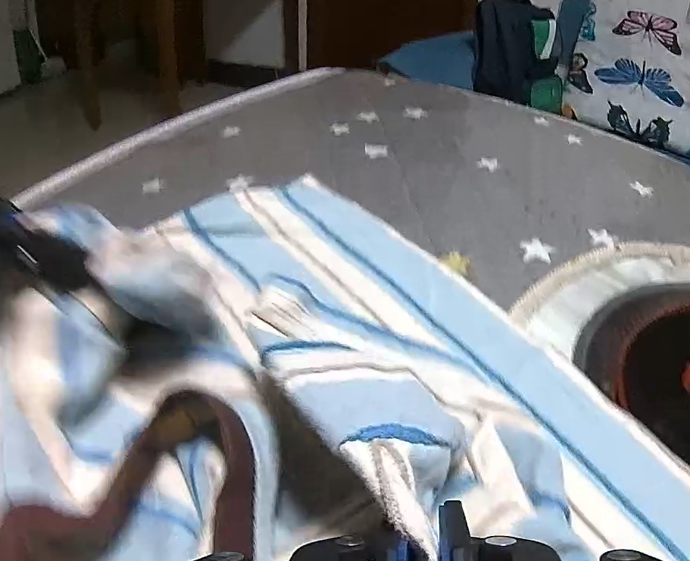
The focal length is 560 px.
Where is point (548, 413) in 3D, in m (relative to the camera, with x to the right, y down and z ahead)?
(0.096, 0.061, 0.248)

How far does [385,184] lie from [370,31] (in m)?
2.468

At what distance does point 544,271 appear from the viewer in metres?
0.350

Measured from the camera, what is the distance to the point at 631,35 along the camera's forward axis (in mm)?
1487

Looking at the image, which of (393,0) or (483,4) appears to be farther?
(393,0)

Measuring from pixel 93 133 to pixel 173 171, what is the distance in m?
2.493

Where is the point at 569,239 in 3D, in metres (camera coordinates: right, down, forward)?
(0.160, -0.033, 0.384)

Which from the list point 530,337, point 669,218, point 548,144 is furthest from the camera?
point 548,144

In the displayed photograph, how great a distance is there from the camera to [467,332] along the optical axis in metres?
0.296

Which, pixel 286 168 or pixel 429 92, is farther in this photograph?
pixel 429 92

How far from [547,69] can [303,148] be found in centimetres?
116.2

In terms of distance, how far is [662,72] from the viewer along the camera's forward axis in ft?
4.699

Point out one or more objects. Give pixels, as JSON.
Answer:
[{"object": "brown collar band", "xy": [233, 471]}]

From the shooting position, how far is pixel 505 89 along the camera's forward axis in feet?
4.468

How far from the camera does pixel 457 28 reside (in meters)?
2.344

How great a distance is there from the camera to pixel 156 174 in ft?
1.605

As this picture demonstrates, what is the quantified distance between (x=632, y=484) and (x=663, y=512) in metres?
0.020

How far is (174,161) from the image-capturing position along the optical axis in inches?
20.16
